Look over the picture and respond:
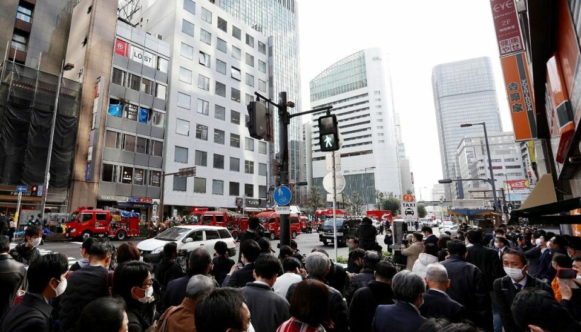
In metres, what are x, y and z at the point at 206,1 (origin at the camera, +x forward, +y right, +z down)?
(41.00, -12.07, -23.49)

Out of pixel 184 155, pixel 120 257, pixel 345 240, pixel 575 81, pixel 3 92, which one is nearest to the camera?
pixel 120 257

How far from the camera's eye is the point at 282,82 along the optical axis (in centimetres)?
7900

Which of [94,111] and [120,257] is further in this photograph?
[94,111]

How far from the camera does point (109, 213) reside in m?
21.7

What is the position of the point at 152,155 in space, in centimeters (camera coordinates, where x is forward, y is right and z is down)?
(3231, -1551, -119)

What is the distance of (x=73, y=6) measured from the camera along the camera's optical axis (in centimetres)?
3653

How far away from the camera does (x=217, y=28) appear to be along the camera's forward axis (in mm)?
42531

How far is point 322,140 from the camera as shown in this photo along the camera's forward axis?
7715mm

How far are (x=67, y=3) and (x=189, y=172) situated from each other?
97.1ft

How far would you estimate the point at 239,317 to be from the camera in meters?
1.81

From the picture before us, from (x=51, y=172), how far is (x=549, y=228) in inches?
1730

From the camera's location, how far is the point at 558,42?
6.76 metres

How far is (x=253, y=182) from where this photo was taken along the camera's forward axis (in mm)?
42719

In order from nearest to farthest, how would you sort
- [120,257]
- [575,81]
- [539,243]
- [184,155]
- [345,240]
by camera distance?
[120,257] < [575,81] < [539,243] < [345,240] < [184,155]

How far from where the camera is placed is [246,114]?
4397 centimetres

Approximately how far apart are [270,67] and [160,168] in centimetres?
2775

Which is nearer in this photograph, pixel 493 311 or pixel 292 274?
pixel 292 274

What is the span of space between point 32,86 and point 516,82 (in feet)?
120

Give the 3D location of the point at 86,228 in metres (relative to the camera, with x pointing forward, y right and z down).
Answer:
(20.61, -14.63, 4.46)

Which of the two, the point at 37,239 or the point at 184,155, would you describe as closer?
the point at 37,239

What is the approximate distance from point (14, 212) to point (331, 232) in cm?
2801

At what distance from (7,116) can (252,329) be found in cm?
3349
